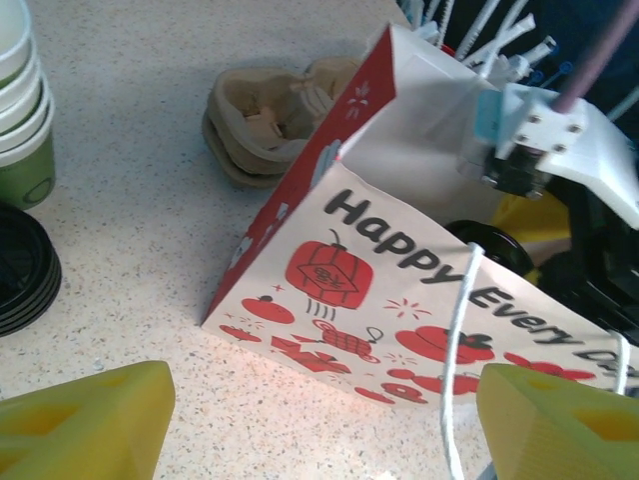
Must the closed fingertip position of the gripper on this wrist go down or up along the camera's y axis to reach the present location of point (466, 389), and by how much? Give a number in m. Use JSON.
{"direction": "down", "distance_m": 0.074}

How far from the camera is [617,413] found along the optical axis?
0.222ft

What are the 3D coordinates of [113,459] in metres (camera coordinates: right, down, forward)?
(-0.037, 0.040, 0.069)

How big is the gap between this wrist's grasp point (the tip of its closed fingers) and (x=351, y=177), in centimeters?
7.4

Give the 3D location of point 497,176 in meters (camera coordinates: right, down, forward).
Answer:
(0.075, -0.027, 0.163)

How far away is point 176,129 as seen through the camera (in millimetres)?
422

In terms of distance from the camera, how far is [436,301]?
187 millimetres

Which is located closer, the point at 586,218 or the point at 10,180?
the point at 586,218

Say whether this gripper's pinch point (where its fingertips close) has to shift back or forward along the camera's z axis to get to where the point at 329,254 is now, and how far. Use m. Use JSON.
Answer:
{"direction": "forward", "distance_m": 0.091}

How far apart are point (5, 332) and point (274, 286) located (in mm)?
200

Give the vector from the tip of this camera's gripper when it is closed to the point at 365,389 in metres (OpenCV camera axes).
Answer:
(0.042, 0.106, 0.269)

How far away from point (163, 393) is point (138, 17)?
51.0 centimetres

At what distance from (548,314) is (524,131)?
0.266 feet

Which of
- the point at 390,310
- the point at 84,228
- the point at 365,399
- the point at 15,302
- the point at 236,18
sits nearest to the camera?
the point at 390,310

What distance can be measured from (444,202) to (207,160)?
0.869 ft

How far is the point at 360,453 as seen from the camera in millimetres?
368

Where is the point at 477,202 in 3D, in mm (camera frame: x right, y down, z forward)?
(109, -25, 266)

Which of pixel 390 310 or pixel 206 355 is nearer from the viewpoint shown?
pixel 390 310

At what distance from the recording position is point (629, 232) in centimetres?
16.1

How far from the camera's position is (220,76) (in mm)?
349

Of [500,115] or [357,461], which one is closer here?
[500,115]

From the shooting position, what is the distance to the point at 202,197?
404 mm

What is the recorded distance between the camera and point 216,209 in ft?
1.327

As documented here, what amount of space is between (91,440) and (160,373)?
0.079 feet

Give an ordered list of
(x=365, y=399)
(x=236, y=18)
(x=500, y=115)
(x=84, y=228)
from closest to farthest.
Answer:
(x=500, y=115) < (x=84, y=228) < (x=365, y=399) < (x=236, y=18)

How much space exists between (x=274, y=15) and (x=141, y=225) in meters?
0.382

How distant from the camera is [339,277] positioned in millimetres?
198
